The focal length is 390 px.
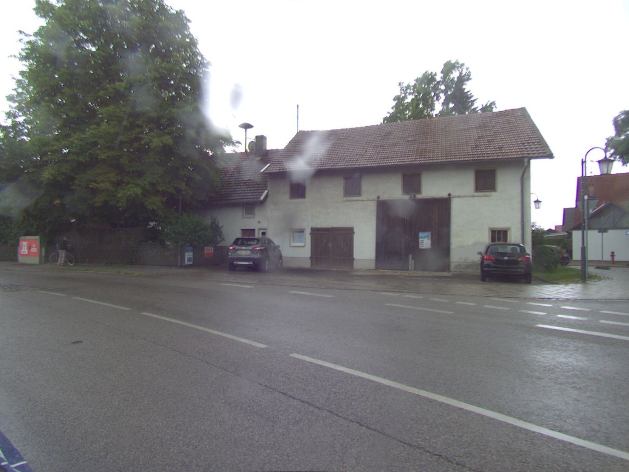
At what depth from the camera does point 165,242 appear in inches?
732

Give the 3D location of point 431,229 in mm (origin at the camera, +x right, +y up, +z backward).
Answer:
(5761, 322, -19668)

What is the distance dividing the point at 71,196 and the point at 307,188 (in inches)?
496

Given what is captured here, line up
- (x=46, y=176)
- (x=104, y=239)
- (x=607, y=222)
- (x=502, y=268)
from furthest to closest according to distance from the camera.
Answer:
(x=607, y=222) → (x=104, y=239) → (x=46, y=176) → (x=502, y=268)

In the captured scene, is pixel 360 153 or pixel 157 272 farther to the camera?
pixel 360 153

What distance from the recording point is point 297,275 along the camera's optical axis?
16815 mm

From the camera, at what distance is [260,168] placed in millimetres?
26030

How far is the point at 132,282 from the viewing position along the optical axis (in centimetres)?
1379

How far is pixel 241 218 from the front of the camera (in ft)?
75.6

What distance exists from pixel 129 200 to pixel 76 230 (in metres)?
11.1

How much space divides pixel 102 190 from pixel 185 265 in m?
5.05

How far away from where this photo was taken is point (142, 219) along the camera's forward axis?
18.8 meters

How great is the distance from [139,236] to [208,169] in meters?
4.77

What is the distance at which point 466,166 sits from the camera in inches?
762

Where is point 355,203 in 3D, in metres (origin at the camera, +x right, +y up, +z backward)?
(2.15, 1.65, -20.93)

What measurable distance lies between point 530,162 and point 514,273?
694 cm

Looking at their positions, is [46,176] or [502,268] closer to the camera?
[502,268]

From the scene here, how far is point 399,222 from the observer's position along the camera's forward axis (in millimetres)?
20151

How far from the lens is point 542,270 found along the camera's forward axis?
19.3 m

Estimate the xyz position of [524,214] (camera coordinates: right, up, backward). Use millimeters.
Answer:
(9614, 969, -18423)

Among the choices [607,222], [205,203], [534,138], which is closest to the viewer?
[534,138]

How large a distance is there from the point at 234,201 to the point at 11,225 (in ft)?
45.2
